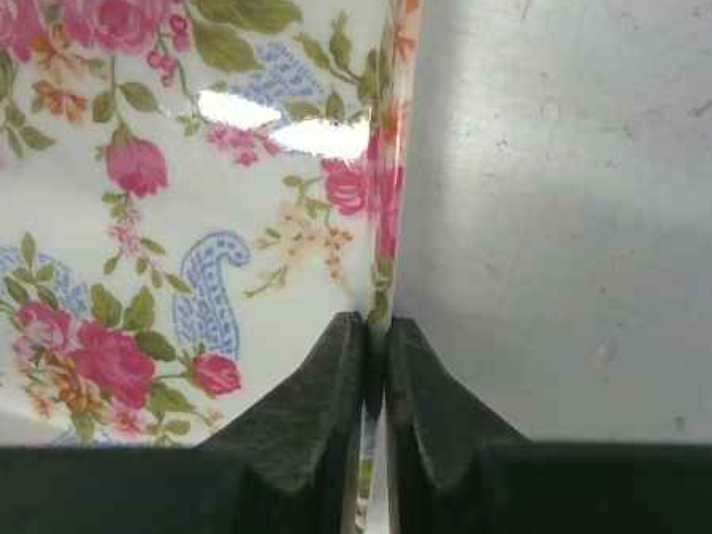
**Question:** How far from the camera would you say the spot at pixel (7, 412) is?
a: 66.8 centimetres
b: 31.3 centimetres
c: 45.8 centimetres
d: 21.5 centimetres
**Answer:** d: 21.5 centimetres

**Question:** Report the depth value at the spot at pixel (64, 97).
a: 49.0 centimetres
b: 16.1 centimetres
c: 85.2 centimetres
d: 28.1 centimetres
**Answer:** b: 16.1 centimetres

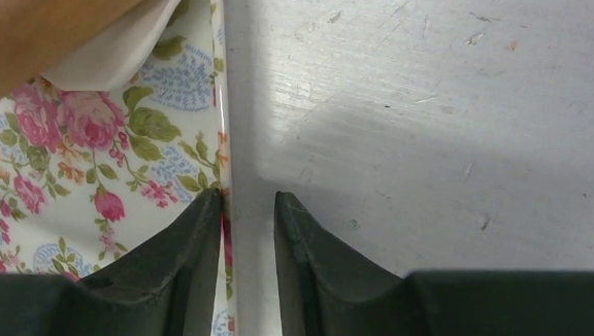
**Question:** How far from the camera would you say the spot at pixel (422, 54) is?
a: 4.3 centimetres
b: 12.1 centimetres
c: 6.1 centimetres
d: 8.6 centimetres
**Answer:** b: 12.1 centimetres

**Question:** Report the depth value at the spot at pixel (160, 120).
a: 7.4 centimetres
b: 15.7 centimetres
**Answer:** b: 15.7 centimetres

